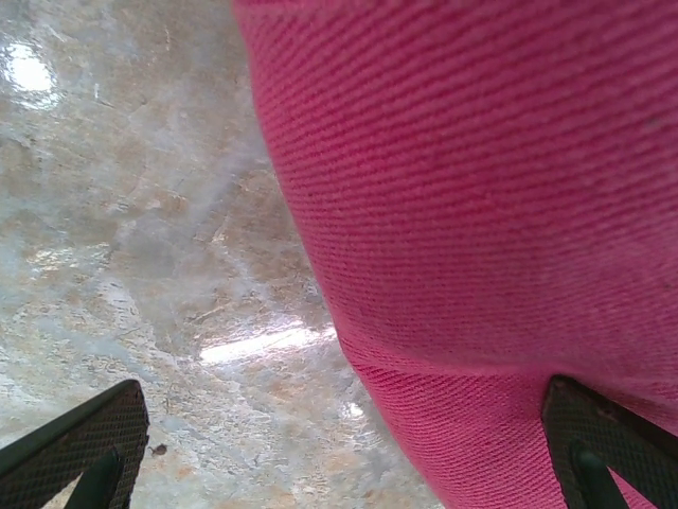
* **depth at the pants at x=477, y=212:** 6 centimeters
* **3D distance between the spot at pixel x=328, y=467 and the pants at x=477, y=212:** 15 centimeters
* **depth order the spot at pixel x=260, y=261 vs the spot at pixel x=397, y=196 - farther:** the spot at pixel x=260, y=261
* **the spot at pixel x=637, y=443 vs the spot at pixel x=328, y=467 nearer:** the spot at pixel x=637, y=443
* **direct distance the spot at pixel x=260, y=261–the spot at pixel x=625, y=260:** 9 centimeters
